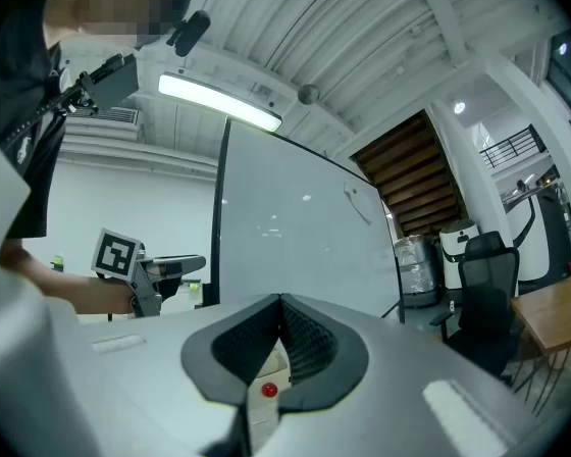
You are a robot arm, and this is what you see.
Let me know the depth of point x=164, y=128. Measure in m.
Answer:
Somewhere near 1.41 meters.
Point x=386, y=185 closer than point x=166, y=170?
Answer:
nope
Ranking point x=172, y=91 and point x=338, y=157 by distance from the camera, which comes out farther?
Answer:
Point x=338, y=157, I'd say.
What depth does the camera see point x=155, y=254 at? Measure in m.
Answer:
I'd estimate 1.54 meters.
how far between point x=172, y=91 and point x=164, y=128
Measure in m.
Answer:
It comes to 0.88 meters.
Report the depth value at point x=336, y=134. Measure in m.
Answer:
The depth is 1.85 meters.
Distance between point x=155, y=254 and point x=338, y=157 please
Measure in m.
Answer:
Around 2.74 meters, point to point.
